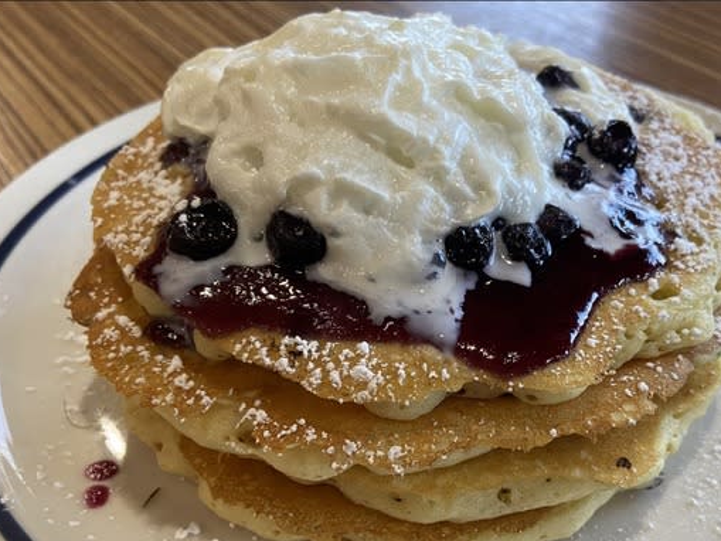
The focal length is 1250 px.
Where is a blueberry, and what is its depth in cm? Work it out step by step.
Position in the image: (203, 230)
Endpoints: (167, 242), (234, 218)
Apparent size = sqrt((234 - 167)^2 + (242 - 218)^2) = 71 px
Real size: about 1.4 cm
Distance = focal length * real size / apparent size = 1250 * 1.4 / 71 = 24.6 cm
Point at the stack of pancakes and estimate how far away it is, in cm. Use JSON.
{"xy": [419, 400], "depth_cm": 23.7}
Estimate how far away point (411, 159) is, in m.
0.255
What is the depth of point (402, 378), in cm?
23.8
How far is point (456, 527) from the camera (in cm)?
25.8
